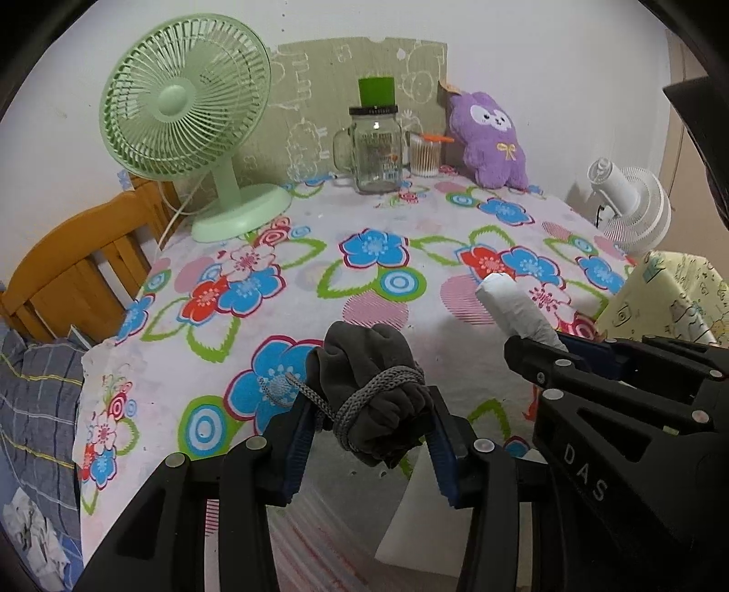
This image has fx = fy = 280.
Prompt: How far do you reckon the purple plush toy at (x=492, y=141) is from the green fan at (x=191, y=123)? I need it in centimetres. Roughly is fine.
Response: about 45 centimetres

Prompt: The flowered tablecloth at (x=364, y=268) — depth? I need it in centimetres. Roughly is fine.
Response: about 27 centimetres

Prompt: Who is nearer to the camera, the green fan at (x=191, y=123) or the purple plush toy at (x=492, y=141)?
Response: the green fan

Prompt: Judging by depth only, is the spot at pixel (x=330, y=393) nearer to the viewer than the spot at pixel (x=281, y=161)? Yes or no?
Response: yes

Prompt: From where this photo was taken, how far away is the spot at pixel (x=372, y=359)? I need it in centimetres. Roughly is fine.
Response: about 11 centimetres

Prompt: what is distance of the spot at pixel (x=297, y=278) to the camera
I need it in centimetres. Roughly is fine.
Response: about 27 centimetres

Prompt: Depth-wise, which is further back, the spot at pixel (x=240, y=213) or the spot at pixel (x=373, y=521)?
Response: the spot at pixel (x=240, y=213)

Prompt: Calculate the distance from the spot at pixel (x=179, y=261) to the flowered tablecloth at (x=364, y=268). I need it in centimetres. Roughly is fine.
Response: about 27 centimetres

